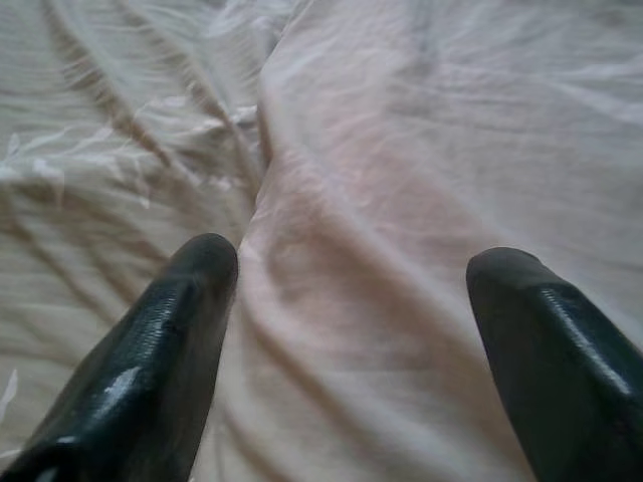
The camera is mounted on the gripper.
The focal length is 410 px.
Q1. Is the point at 407,373 nearer to the camera than the point at 497,319, or the other way round?
A1. The point at 497,319.

Q2. Is the point at 596,60 nearer to the camera than the point at 454,464, or the other way round?
A2. The point at 454,464.

Q3. Is the point at 224,135 nearer to the camera than the point at 567,180, or the other way round?
A3. The point at 567,180.

Q4. Please report the distance between the lens and the point at 139,55.
A4. About 35.2 centimeters.

